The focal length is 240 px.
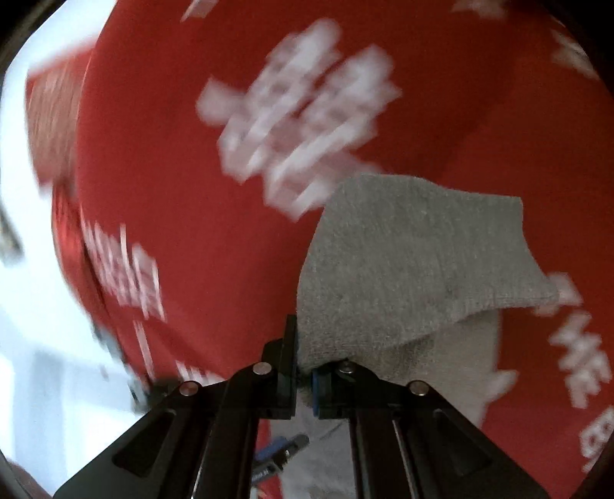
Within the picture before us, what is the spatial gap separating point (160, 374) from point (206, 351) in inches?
18.06

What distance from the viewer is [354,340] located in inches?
3.58

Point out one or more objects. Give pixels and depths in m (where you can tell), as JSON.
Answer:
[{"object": "bright pale floor", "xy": [31, 307]}, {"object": "blanket", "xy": [299, 115], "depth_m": 0.189}]

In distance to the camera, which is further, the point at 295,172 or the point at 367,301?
the point at 295,172

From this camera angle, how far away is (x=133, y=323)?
0.495 metres

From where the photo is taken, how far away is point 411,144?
18.7 cm

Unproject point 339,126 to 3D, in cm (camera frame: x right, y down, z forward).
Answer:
(3.4, -12.3, 18.9)

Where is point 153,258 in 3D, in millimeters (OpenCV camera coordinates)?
(-250, -3, 336)

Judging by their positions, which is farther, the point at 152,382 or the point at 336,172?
the point at 152,382

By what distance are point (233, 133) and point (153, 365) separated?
2.734 feet

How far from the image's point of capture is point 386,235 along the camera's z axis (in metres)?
0.107

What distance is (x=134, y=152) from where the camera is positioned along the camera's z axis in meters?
0.235

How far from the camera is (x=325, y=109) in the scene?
182 mm

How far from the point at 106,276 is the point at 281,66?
0.541 meters

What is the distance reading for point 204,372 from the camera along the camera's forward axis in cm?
57.7

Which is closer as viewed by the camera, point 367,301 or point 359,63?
point 367,301

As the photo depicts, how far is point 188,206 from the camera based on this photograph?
267 mm

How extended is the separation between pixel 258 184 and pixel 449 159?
0.672 ft
